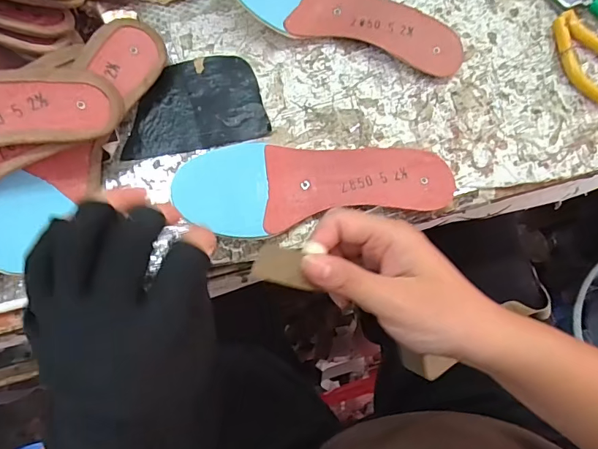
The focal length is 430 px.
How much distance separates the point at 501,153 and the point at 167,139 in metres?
0.265

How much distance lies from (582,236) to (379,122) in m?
0.961

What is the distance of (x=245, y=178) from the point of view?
1.033 ft

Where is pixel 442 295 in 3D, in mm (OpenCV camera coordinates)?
(84, 42, 253)

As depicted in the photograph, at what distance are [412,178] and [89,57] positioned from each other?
255 mm

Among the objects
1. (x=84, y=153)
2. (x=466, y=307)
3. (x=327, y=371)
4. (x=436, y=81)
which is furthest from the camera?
(x=327, y=371)

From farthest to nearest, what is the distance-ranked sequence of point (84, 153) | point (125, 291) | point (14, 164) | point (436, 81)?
1. point (436, 81)
2. point (84, 153)
3. point (14, 164)
4. point (125, 291)

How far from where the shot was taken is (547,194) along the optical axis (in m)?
0.417

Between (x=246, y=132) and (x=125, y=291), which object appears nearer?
(x=125, y=291)

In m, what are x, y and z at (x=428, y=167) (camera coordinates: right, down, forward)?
(0.099, -0.043, 0.331)

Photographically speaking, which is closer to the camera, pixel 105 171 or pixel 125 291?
pixel 125 291

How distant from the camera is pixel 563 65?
1.195 feet

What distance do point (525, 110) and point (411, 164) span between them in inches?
4.42

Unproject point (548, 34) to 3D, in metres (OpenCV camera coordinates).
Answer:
(0.215, -0.163, 0.372)

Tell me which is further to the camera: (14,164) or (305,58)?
(305,58)

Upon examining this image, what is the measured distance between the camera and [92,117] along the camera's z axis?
303 millimetres

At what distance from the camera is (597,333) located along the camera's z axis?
1.993 ft

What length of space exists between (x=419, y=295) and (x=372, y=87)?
0.620ft

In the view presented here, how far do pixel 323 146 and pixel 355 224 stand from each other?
0.103 metres

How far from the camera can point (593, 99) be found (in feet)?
1.171

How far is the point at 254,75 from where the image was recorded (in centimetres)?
35.5

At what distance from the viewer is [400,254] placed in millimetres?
256

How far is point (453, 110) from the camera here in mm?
353
